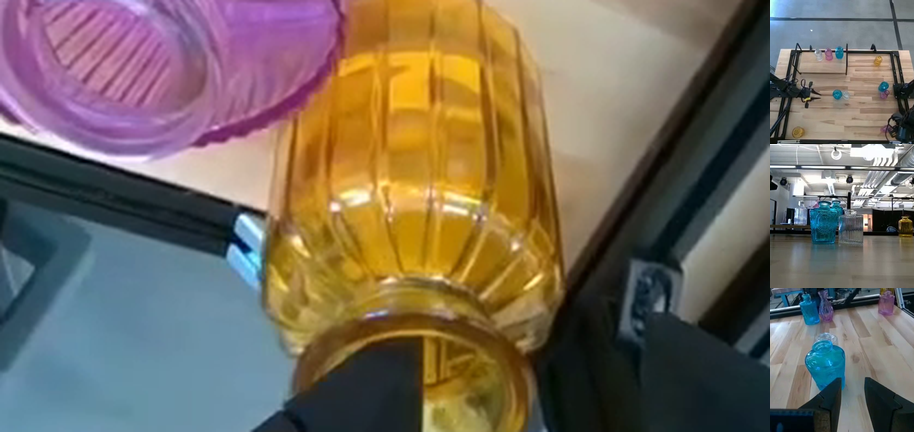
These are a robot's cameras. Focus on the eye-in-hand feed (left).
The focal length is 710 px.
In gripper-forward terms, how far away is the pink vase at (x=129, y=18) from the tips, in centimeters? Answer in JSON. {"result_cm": 1.8}
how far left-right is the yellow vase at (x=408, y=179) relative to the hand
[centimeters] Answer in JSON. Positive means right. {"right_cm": -2.0}
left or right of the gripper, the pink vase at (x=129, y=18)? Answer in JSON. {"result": "left"}
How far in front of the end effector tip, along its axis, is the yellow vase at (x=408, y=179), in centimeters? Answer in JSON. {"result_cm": 1.4}
